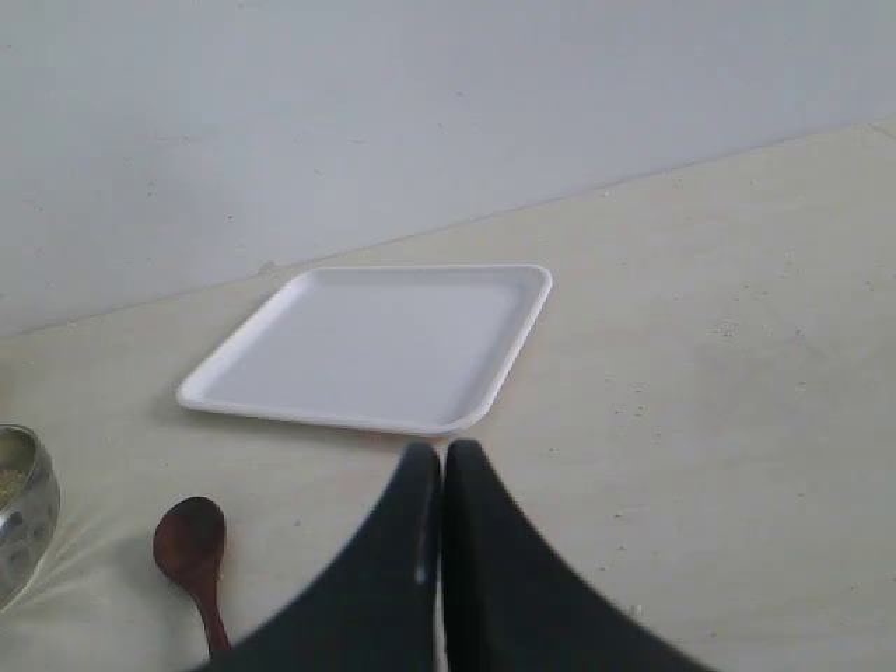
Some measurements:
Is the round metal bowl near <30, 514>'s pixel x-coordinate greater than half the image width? no
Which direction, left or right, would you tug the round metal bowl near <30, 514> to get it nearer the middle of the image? right
